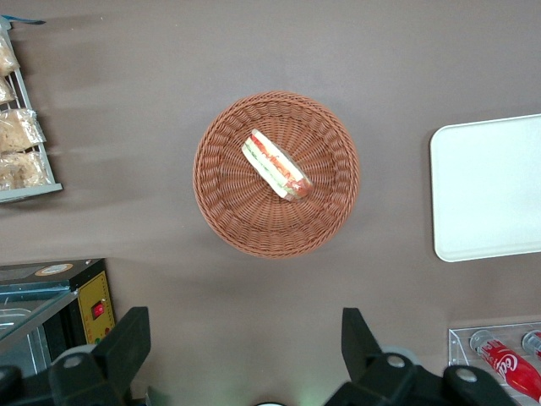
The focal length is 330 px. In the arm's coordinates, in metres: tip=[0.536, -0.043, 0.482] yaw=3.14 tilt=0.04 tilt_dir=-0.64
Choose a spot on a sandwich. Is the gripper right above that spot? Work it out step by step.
Sandwich: pixel (275, 165)
Where the gripper would land: (272, 199)
Offset right in the picture ≈ 0.008 m
Offset up in the picture ≈ 0.066 m
Picture right, in the arm's axes = (cos(yaw), sin(yaw)) = (cos(3.14), sin(3.14)) = (-1.000, 0.002)
Picture up, in the arm's axes = (-sin(yaw), cos(yaw)) = (-0.002, -1.000)
Move = offset right × picture right + offset up × picture up = 0.008 × (-1.000, 0.002) + 0.066 × (-0.002, -1.000) = (-0.008, -0.066) m
Goal = tip + move = (0.536, -0.043) + (-0.008, -0.066) = (0.528, -0.109) m
Length of the move = √((-0.008)² + (-0.066)²) = 0.066 m
Lined up (within 0.02 m)? 0.066 ≥ 0.02, so no
